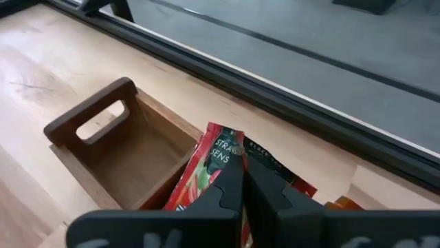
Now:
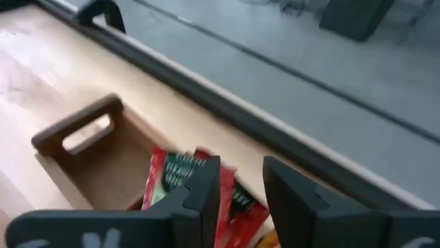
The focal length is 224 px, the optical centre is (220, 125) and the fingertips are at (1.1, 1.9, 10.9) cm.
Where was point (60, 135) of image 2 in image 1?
[73, 124]
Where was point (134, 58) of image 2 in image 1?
[144, 44]
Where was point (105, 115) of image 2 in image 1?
[118, 101]
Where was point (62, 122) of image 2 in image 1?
[73, 110]
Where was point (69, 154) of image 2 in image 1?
[85, 144]
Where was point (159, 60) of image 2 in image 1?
[169, 43]
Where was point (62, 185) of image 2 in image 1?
[79, 176]
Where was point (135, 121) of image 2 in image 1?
[149, 104]
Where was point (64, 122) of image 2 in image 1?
[75, 109]
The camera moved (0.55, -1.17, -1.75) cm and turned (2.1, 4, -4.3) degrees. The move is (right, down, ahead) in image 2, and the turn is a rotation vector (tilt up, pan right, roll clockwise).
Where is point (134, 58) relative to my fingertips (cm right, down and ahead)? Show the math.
In image 1: (144, 44)
Lens distortion: small
Without the rotation = (144, 44) rotated by (-2.1, -4, 4.3) degrees = (133, 45)
Disparity in y = 45 − 58 = -13 px
Pixels from centre = 45 − 125 = -80 px
Depth = (focal length × move down − pixels from centre × move ahead) / disparity = (224 × (-1.17) − (-80) × (-1.75)) / (-13) = (-262.08 − 140) / (-13) = -402.08 / (-13) = 30.9 cm
Right of the camera ≈ -12.0 cm
Down from the camera ≈ -9.4 cm
Offset = (right, down, depth) − fingertips = (-12.0, -9.4, 30.9) − (1.1, 1.9, 10.9) = (-13.1, -11.3, 20.0) cm
Would closing now pinch that exact spot? no
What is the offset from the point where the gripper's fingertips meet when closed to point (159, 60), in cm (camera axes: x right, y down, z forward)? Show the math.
In image 1: (169, 43)
Lens distortion: small
Without the rotation = (169, 43) rotated by (-2.1, -4, 4.3) degrees = (159, 47)
Disparity in y = 47 − 60 = -13 px
Pixels from centre = 47 − 125 = -78 px
Depth = (focal length × move down − pixels from centre × move ahead) / disparity = (224 × (-1.17) − (-78) × (-1.75)) / (-13) = (-262.08 − 136.5) / (-13) = -398.58 / (-13) = 30.7 cm
Right of the camera = (x − centre x) × depth / focal length = (159 − 220) × 30.7 / 224 = -8.4 cm
Down from the camera = (y − centre y) × depth / focal length = (60 − 125) × 30.7 / 224 = -8.9 cm
Offset = (right, down, depth) − fingertips = (-8.4, -8.9, 30.7) − (1.1, 1.9, 10.9) = (-9.5, -10.8, 19.8) cm
Would closing now pinch that exact spot? no
